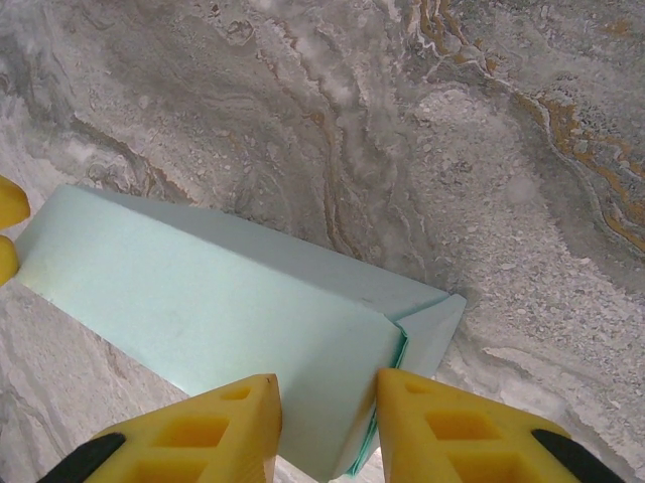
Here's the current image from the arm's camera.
### Say the depth of pixel [87, 143].
[A] 60.3 centimetres
[B] 113.5 centimetres
[C] 32.1 centimetres
[D] 213.4 centimetres
C

### Distance of pixel [239, 57] from the lens?
[A] 15.9 centimetres
[B] 25.1 centimetres
[C] 10.0 centimetres
B

### Along the viewing direction, how far away is pixel [223, 365]?
[A] 48.1 centimetres
[B] 11.2 centimetres
[C] 23.2 centimetres
B

### Which is closer: pixel [520, 424], pixel [216, 386]?
[A] pixel [520, 424]
[B] pixel [216, 386]
A

### How far do you reckon pixel [87, 266] is from pixel [223, 365]?
[A] 6.9 centimetres
[B] 3.4 centimetres
A

### What is the depth value of pixel [292, 312]?
[A] 10.9 centimetres
[B] 35.4 centimetres
[C] 19.6 centimetres
A

### Tell me the distance between the camera and pixel [87, 266].
[A] 14.1 centimetres
[B] 29.2 centimetres
A

### Between pixel [216, 386] and pixel [292, 312], what's the distance, in cm?
3.1 centimetres

